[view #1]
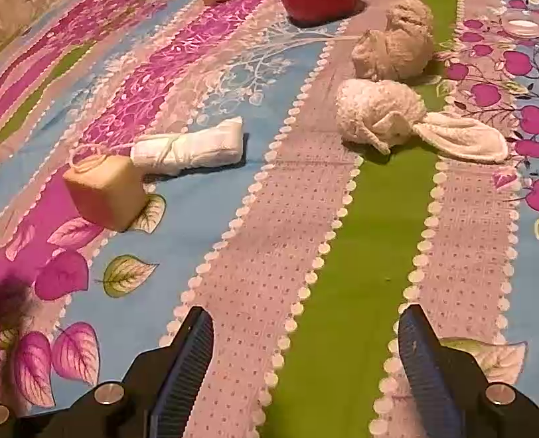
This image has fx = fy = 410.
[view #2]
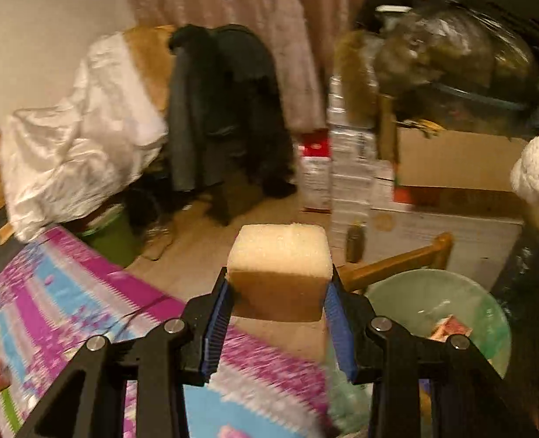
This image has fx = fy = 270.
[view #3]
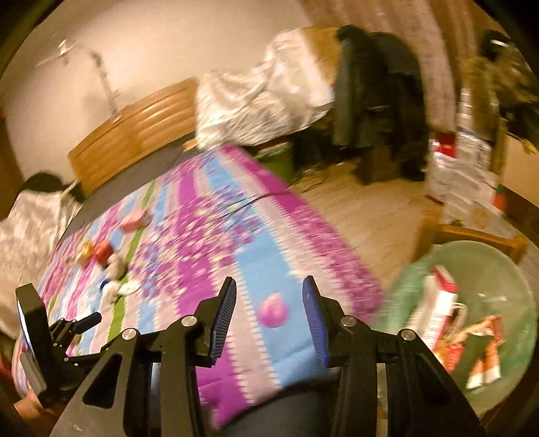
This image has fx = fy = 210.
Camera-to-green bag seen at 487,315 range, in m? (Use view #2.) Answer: That's 0.289 m.
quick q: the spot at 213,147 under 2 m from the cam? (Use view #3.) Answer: yes
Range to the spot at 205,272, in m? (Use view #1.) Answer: Depth: 0.217 m.
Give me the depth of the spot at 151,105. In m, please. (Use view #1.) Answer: 0.336 m or so.
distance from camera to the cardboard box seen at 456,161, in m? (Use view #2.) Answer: 0.497 m or so.
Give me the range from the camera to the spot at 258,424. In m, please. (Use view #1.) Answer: That's 0.158 m.
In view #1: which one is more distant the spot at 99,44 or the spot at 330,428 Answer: Farther: the spot at 99,44
